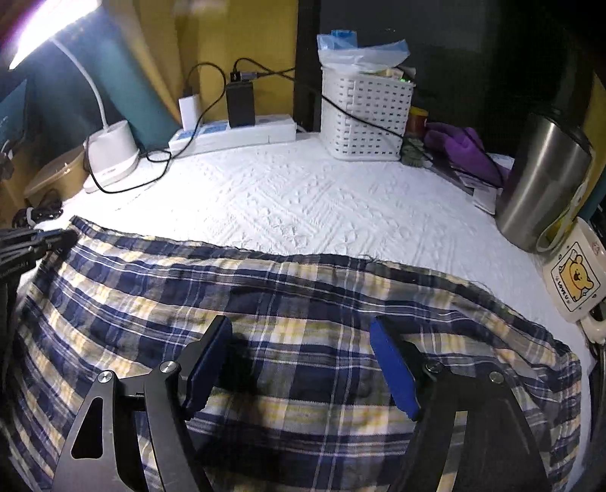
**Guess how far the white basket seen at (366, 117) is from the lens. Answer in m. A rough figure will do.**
About 0.23 m

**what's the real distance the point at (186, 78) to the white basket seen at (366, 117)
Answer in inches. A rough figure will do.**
About 11 in

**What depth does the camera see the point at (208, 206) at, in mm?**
About 210 mm

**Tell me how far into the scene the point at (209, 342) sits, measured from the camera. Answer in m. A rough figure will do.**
About 0.09 m

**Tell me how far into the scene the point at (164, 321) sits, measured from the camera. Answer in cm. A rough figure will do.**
About 12 cm

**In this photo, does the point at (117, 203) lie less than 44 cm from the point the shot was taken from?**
Yep

